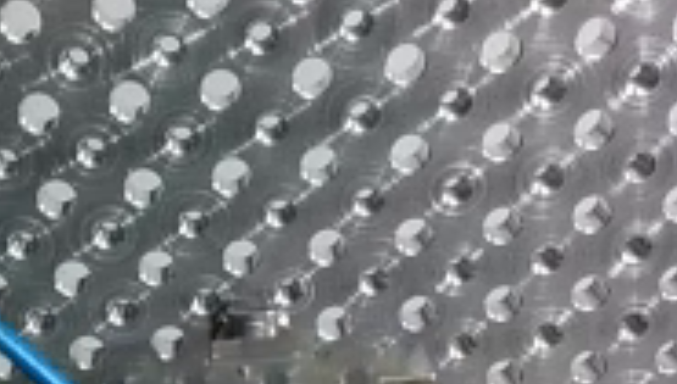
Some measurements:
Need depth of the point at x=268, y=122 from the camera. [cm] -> About 24.7 centimetres.
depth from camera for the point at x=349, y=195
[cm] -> About 25.6 centimetres.
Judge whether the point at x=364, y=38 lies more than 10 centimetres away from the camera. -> Yes.
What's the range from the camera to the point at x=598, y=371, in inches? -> About 11.1 inches.
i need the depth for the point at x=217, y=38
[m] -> About 0.240 metres.
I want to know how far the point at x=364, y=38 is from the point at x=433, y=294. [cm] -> About 6.4 centimetres.
